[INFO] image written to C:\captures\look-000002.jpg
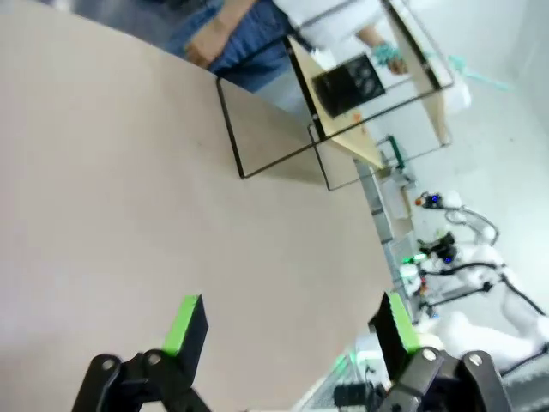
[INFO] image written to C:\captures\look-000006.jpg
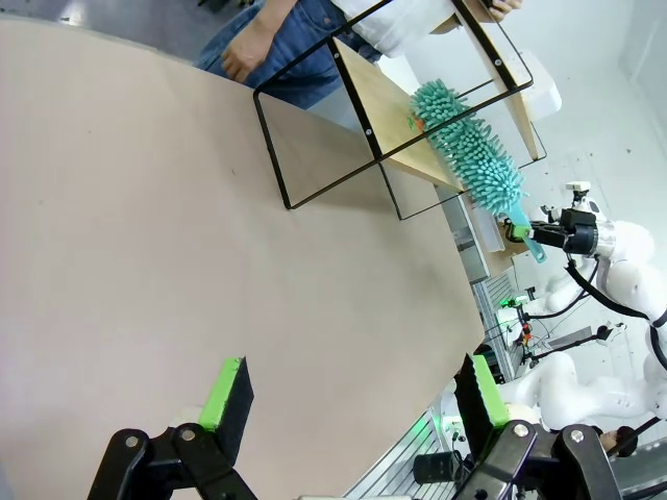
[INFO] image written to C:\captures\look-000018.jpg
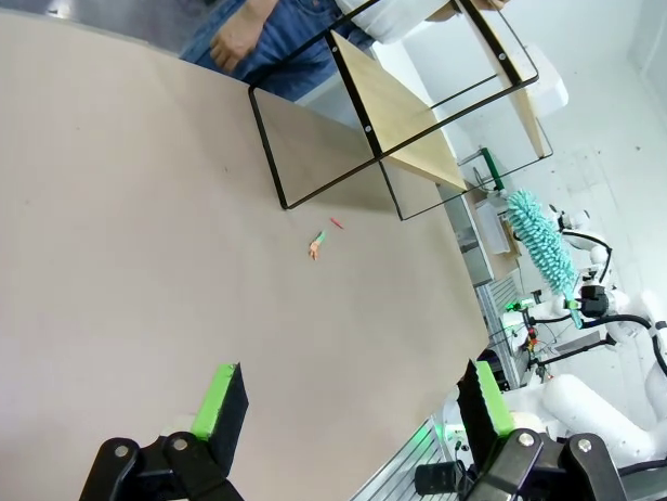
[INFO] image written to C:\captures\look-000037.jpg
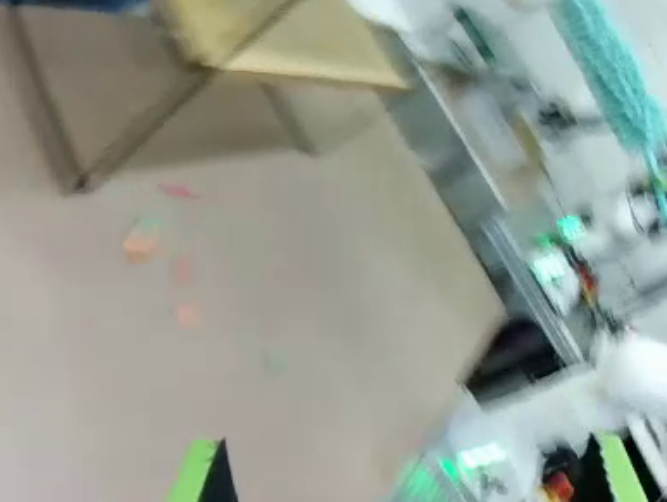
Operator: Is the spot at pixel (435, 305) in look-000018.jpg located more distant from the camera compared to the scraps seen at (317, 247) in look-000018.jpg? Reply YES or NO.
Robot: YES
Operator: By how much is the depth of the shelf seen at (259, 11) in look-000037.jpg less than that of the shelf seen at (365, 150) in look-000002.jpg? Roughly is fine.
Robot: 150 mm
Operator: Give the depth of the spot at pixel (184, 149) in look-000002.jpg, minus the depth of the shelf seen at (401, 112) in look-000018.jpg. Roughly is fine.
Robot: -121 mm
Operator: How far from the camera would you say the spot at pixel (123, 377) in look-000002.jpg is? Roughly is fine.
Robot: 85 mm
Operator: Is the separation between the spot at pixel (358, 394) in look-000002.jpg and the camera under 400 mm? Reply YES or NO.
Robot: NO
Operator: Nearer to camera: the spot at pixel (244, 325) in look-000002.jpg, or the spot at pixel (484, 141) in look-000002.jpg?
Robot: The spot at pixel (244, 325) in look-000002.jpg
